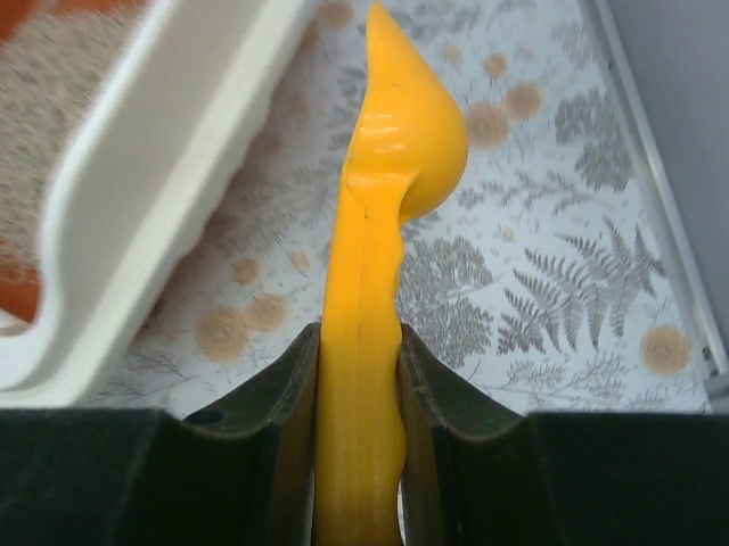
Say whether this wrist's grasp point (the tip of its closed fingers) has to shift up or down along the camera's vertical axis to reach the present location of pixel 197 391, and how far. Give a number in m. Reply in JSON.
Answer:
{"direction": "down", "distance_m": 0.074}

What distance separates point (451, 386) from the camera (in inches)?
3.64

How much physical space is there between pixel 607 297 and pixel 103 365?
373 mm

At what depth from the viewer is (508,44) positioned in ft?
1.260

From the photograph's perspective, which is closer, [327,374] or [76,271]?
[327,374]

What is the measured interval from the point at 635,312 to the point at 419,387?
34.9cm

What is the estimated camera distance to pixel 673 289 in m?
0.370

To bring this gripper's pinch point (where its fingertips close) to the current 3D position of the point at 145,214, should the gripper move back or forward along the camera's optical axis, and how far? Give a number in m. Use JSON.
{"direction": "forward", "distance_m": 0.109}

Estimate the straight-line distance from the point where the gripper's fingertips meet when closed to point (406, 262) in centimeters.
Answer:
22.8

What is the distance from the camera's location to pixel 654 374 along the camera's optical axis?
36.5cm

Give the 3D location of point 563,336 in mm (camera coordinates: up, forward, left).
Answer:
(-48, 367, -163)

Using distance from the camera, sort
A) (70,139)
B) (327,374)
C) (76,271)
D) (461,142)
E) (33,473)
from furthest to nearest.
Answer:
(70,139), (76,271), (461,142), (327,374), (33,473)

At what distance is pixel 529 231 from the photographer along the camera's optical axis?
0.373 metres

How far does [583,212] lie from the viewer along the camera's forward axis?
37.4cm

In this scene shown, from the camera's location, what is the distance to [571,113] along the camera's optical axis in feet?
1.246

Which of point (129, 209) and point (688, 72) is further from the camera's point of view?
point (688, 72)

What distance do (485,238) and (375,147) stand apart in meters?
0.246

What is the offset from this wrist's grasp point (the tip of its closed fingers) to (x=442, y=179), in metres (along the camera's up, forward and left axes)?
(0.053, 0.005, -0.028)

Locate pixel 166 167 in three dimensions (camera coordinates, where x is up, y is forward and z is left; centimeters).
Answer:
(6.4, 25.9, 11.5)

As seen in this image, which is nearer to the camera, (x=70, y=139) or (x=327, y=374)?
(x=327, y=374)

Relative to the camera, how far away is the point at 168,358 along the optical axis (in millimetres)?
367

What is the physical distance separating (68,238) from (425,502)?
0.223 metres

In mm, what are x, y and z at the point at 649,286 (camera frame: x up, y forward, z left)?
(-7, 370, -238)

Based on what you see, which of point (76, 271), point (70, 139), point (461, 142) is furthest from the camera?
point (70, 139)

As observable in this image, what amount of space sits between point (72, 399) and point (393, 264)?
22.9cm

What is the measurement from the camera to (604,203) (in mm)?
374

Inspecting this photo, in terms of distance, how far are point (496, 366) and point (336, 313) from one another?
273 millimetres
